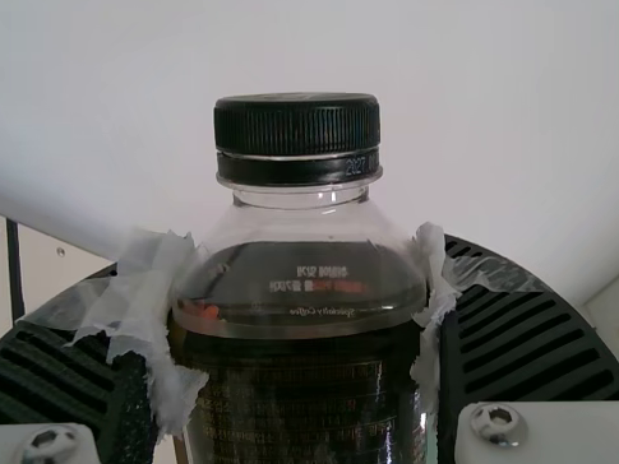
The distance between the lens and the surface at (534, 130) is 72.2 cm.
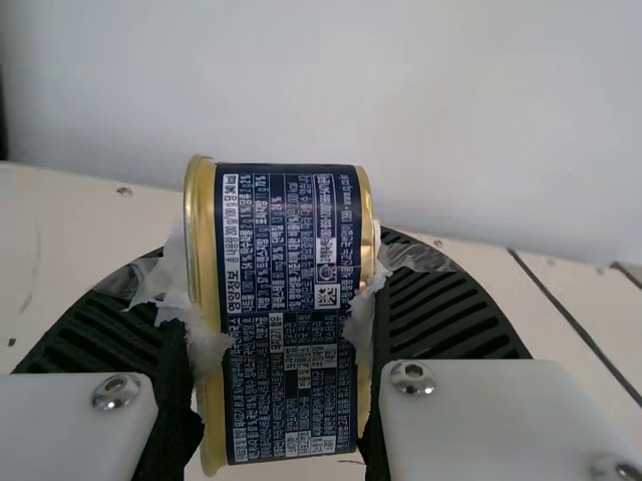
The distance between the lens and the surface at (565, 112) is 53.1 cm.
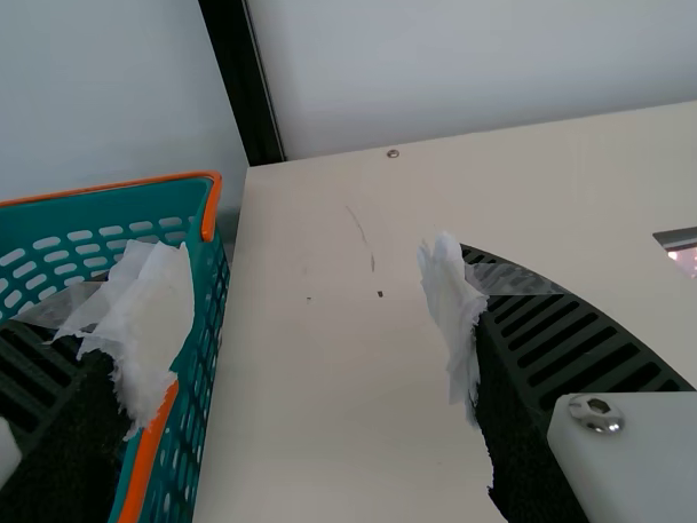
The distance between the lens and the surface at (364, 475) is 25.4 cm.
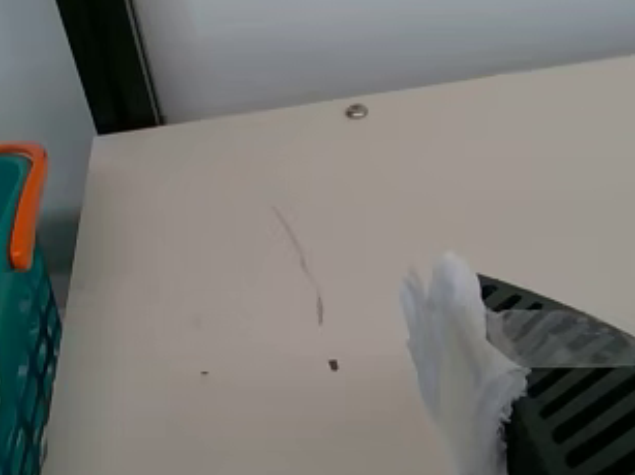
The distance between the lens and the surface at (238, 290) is 37.5 cm.
